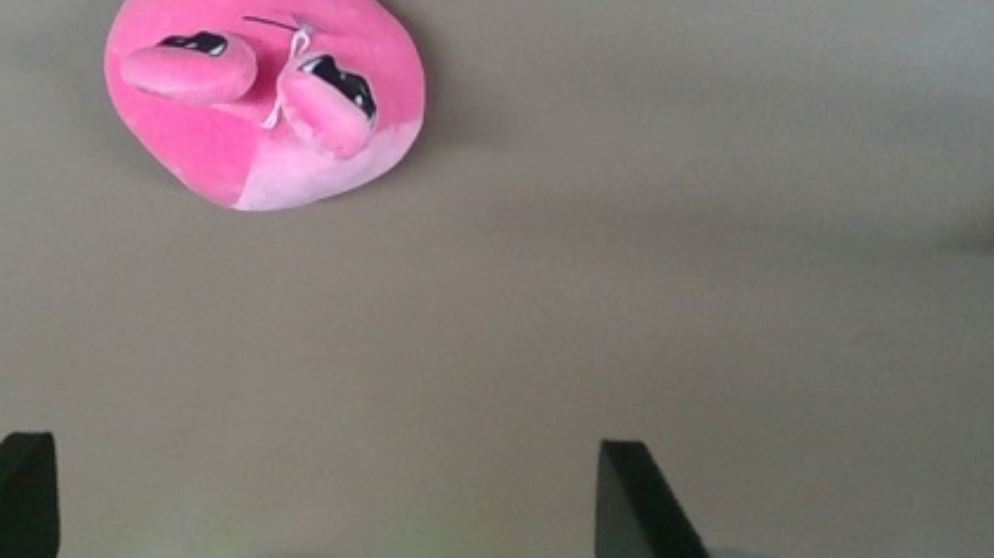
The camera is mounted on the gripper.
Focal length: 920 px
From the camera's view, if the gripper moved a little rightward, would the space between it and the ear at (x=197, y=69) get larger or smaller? larger
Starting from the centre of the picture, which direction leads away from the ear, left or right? right
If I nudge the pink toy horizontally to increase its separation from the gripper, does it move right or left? left
